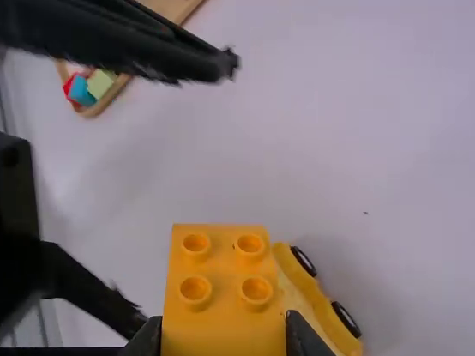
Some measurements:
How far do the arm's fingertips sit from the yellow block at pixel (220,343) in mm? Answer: 13 mm
